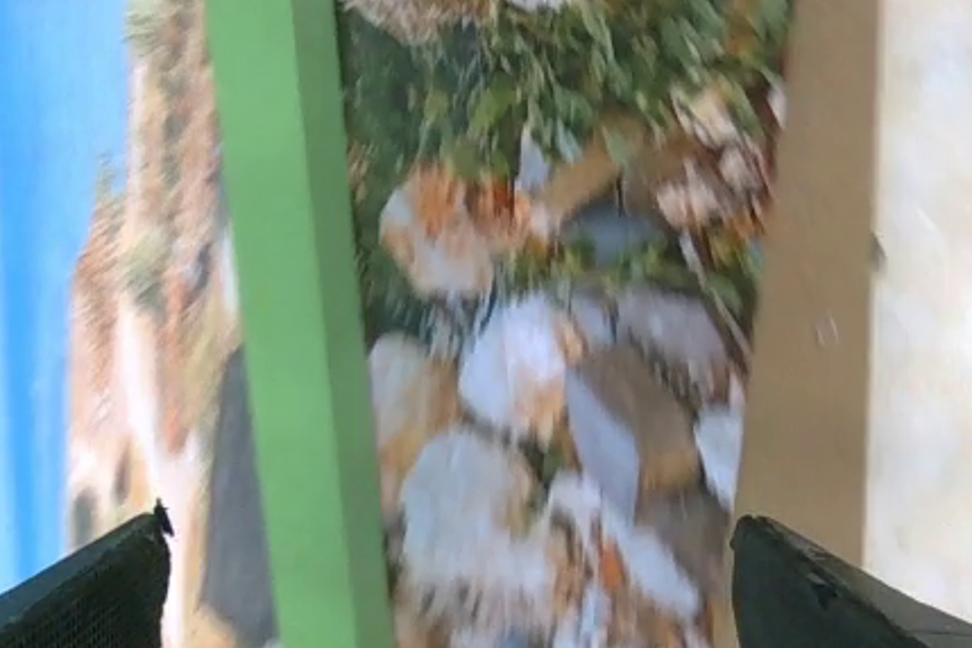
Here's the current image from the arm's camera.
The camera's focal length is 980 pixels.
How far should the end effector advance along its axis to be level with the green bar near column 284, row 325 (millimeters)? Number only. 82
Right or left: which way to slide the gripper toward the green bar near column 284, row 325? left
